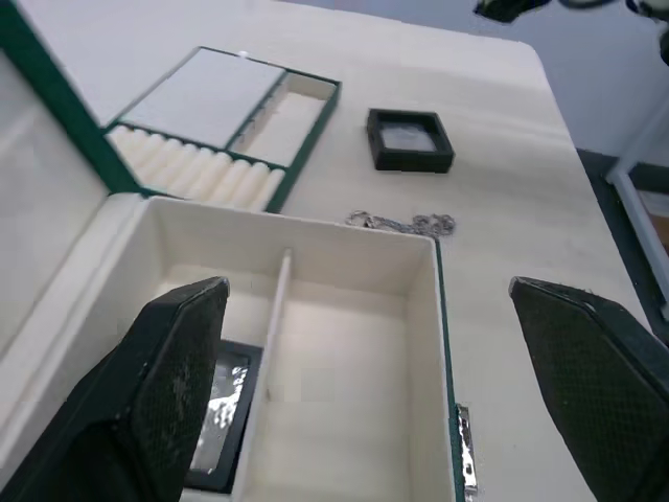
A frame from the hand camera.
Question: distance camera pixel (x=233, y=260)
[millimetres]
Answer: Maybe 249 mm.

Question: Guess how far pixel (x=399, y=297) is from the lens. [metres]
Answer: I'd estimate 0.262 m.

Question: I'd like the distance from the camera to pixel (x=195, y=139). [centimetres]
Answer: Somewhere near 31.7 cm.

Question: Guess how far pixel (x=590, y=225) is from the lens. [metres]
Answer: It's 0.336 m away.

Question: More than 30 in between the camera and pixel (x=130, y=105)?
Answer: no

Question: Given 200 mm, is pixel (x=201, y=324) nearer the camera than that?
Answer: yes

